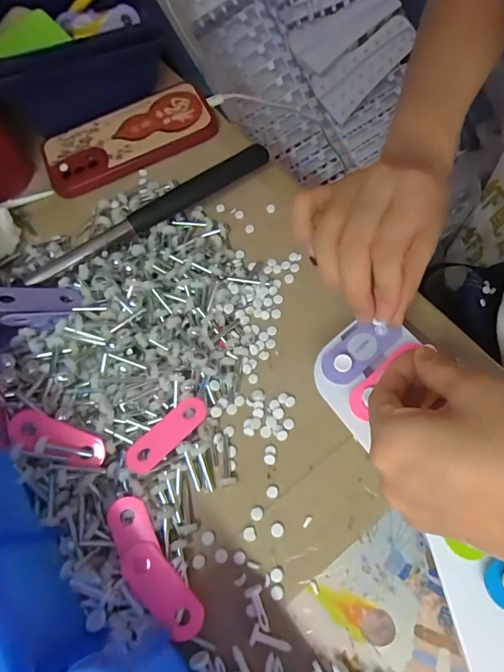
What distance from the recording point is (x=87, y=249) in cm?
32.6

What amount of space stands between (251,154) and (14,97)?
0.681ft

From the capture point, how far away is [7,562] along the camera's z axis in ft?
0.686

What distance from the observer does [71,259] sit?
32.6 centimetres

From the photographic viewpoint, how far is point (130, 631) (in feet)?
0.734

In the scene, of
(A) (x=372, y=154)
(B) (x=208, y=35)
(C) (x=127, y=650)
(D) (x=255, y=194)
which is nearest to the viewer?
(C) (x=127, y=650)

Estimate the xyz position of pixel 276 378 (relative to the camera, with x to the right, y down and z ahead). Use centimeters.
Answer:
(1.9, 3.2, 28.0)

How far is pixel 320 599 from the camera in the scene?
222 millimetres

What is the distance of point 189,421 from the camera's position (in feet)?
0.887

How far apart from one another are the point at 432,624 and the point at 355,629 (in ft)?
0.141

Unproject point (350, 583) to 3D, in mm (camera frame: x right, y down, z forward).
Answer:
(59, 146, 221)

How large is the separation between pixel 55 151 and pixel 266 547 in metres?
0.395

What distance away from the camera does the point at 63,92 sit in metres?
0.389

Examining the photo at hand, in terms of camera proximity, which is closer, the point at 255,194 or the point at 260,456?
the point at 260,456

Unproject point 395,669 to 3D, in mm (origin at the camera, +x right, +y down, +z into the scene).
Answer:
(79, 183, 202)

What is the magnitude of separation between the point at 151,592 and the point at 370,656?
128 mm

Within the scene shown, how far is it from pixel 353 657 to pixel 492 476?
6.20 inches

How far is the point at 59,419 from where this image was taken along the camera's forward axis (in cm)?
27.0

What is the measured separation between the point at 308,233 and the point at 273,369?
104 mm

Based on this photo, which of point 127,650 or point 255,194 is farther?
point 255,194

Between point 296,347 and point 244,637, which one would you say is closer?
point 244,637

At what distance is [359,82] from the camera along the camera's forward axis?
2.879 ft

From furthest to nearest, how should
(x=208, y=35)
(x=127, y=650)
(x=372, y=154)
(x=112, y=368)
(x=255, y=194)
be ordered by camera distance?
1. (x=372, y=154)
2. (x=208, y=35)
3. (x=255, y=194)
4. (x=112, y=368)
5. (x=127, y=650)
